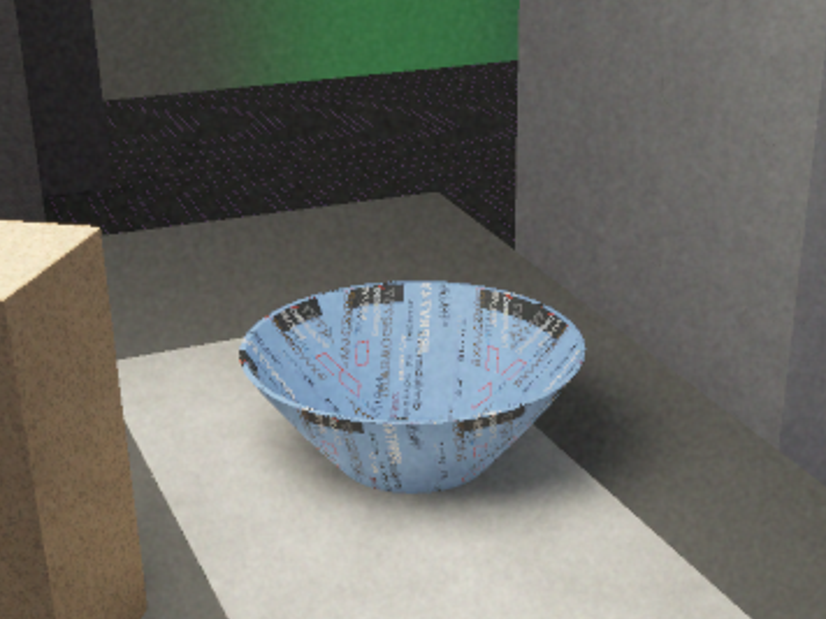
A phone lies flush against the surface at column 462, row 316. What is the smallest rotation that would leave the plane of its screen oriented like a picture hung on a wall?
35°.
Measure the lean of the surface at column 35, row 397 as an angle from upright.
0°.
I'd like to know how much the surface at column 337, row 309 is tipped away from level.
57°.
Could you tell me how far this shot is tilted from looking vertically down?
67°.
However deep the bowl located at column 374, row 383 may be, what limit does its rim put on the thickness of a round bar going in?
0.24 meters.
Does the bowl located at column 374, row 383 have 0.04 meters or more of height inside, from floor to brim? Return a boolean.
True
